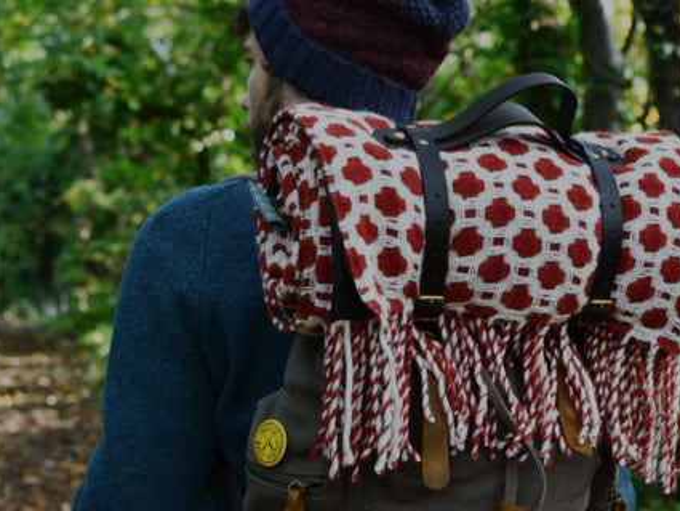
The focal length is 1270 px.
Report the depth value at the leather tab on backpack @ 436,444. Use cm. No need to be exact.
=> roughly 107 cm
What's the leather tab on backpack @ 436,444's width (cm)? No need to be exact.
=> roughly 2 cm
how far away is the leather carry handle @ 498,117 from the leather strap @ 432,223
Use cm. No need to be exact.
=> roughly 14 cm
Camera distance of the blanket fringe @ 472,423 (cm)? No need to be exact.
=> roughly 110 cm
